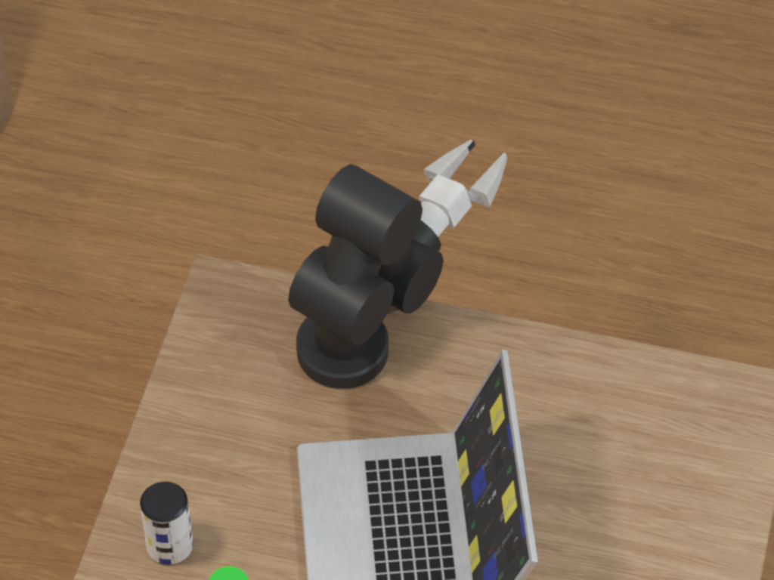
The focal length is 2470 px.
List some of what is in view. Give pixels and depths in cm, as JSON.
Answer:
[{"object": "can", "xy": [166, 522], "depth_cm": 338.1}]

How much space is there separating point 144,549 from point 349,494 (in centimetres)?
30.1

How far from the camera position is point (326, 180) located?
4.685 metres

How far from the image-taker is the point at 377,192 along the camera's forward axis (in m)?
3.478

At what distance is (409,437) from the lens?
3.588 meters

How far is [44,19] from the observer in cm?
493.6

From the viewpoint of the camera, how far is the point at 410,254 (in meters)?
3.626

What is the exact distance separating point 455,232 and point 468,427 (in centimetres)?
112.0

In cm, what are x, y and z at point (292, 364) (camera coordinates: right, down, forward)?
(-14.0, 11.1, 368.2)

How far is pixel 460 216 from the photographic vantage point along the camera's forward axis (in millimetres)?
3742

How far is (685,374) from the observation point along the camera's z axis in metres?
3.669

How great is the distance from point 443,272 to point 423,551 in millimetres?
1153

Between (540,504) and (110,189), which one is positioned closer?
(540,504)

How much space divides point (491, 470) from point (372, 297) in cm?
31.1

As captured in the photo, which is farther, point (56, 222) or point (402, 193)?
point (56, 222)

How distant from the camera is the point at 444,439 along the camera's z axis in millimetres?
3586

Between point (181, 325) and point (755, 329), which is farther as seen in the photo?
point (755, 329)

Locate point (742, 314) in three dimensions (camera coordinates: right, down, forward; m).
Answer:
(0.647, 0.045, 4.492)
